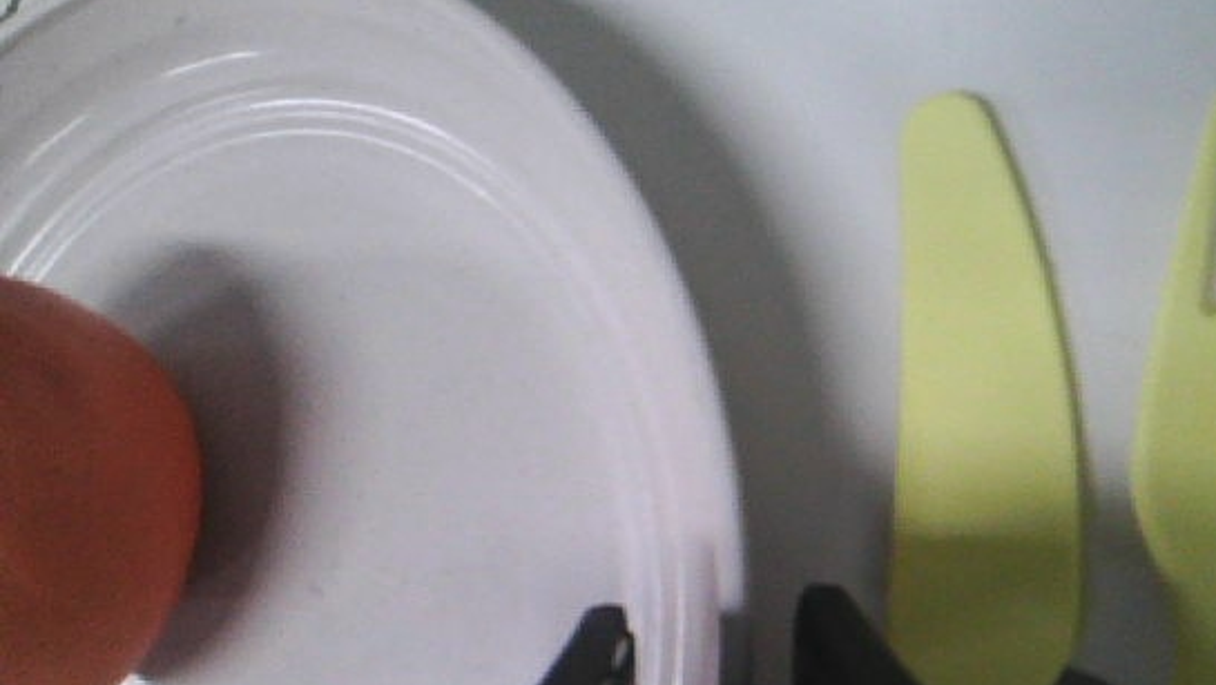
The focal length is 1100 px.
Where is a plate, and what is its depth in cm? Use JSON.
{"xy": [284, 159], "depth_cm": 18.4}
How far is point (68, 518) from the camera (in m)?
0.147
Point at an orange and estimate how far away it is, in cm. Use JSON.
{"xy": [97, 427], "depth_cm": 15.2}
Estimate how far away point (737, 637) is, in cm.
12.7
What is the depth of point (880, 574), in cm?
13.7
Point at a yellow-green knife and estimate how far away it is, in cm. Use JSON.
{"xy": [985, 574], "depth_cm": 12.9}
